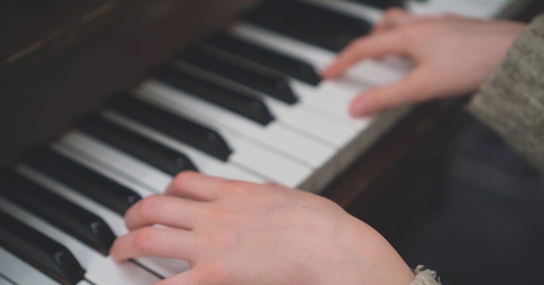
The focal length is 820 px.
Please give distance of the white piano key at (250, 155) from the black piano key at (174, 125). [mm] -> 59
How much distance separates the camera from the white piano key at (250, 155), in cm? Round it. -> 52
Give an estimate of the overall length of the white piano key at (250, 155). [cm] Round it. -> 13
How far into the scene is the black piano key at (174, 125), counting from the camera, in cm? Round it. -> 55
